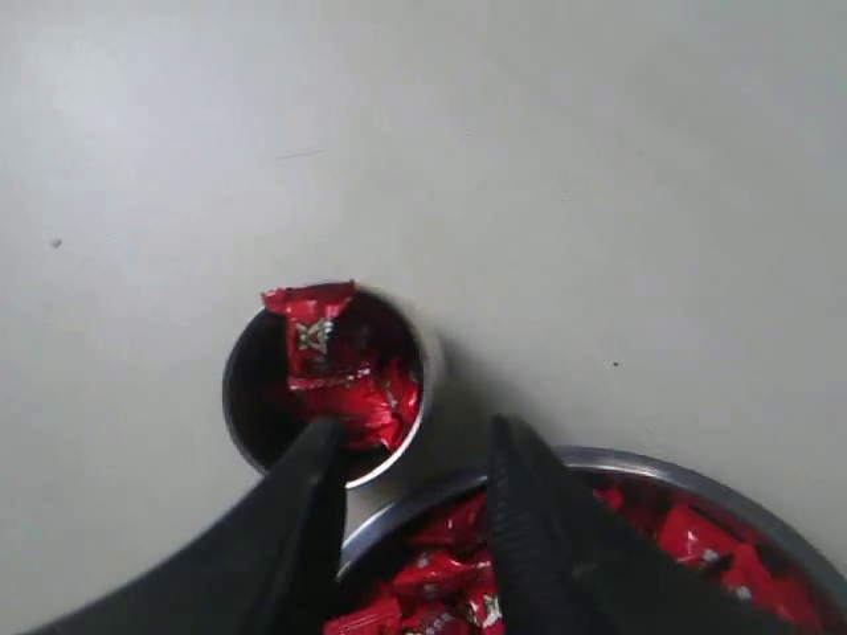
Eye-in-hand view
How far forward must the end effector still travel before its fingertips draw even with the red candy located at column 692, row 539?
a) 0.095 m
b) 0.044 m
a
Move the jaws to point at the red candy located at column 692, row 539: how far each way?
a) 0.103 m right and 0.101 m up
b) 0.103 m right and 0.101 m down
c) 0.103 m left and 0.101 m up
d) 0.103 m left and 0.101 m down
b
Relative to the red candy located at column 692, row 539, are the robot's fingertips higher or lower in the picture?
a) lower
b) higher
b
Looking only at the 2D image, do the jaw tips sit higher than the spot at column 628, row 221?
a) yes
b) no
b
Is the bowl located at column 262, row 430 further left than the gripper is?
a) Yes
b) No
a
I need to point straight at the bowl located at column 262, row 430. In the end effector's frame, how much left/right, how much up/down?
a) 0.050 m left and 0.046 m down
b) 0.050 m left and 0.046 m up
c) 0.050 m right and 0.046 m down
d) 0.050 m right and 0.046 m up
a
